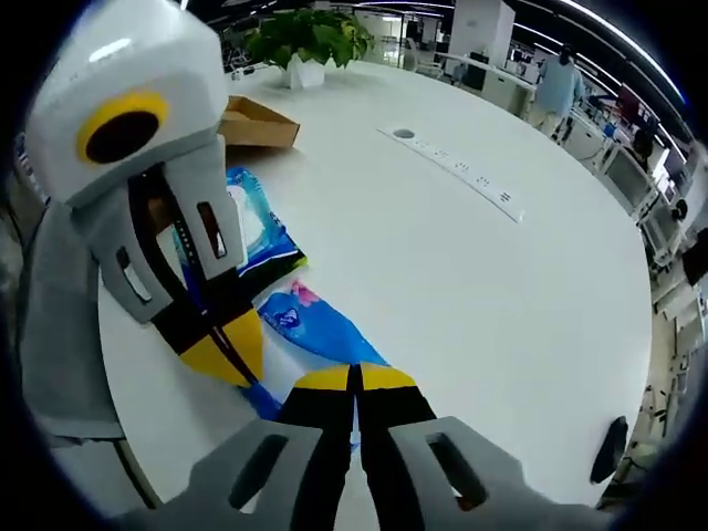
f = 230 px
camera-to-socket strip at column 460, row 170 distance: 31.9cm.
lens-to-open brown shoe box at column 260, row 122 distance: 25.2cm.
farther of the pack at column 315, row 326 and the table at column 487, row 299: The table.
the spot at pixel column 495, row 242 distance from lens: 24.5cm.
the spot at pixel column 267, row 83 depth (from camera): 65.5cm.
